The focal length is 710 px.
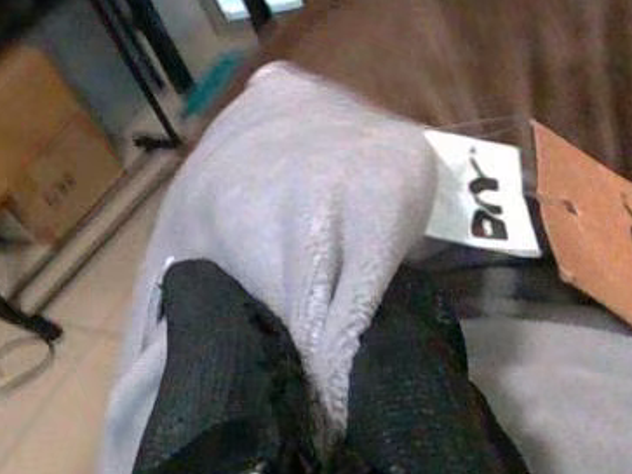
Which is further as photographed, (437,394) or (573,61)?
(573,61)

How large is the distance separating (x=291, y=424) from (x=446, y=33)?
0.526 metres

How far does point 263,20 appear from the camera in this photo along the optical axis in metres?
0.952

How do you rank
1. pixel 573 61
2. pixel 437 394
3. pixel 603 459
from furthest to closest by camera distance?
pixel 573 61
pixel 603 459
pixel 437 394

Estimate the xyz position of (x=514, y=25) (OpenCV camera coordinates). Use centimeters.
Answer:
(14.5, -15.5, 53.3)

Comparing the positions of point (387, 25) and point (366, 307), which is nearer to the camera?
point (366, 307)

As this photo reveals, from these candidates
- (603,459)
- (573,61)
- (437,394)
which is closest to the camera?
(437,394)

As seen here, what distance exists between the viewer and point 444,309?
0.249 feet

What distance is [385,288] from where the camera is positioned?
7.4 cm

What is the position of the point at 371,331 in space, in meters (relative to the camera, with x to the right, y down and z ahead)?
(0.005, 0.009, 0.069)

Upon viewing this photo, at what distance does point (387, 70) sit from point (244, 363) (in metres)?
0.513

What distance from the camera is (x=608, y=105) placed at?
0.523 meters

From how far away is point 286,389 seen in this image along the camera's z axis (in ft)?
0.210

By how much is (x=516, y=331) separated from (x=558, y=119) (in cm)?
45.3

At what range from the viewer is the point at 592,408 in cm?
10.0

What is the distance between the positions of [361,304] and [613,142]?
0.510 meters

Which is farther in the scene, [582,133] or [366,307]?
[582,133]

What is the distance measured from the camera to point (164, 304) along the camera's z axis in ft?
0.276

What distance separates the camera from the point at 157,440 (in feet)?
0.205

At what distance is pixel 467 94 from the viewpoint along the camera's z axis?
1.812ft

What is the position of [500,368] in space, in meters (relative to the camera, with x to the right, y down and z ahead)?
(0.029, 0.021, 0.114)

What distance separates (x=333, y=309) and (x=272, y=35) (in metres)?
0.565
